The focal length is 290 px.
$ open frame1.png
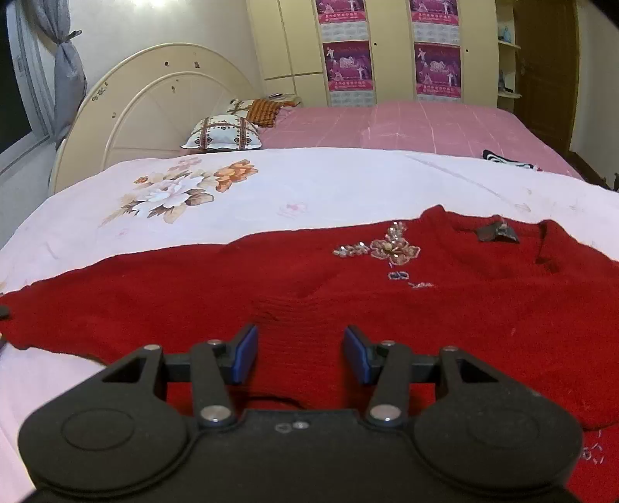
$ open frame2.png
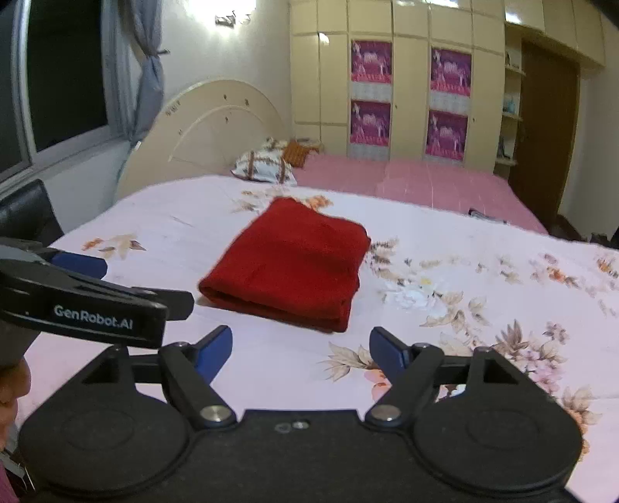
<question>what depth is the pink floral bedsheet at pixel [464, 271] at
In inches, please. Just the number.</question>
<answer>18.0</answer>
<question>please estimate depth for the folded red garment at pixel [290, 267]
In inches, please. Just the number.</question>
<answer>16.2</answer>
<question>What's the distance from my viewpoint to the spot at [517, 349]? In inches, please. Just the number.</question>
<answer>11.8</answer>
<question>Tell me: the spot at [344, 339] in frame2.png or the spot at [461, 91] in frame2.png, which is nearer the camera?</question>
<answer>spot at [344, 339] in frame2.png</answer>
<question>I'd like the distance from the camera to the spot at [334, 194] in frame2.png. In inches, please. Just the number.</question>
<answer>29.3</answer>
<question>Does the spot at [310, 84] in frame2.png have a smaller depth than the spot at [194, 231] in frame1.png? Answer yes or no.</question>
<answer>No.</answer>
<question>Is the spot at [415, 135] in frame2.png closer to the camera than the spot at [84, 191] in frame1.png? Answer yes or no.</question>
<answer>No.</answer>
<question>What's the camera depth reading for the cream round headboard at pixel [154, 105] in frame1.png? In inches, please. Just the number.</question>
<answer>45.0</answer>
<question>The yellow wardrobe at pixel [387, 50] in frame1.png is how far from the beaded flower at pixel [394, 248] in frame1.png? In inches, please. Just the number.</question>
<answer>91.4</answer>
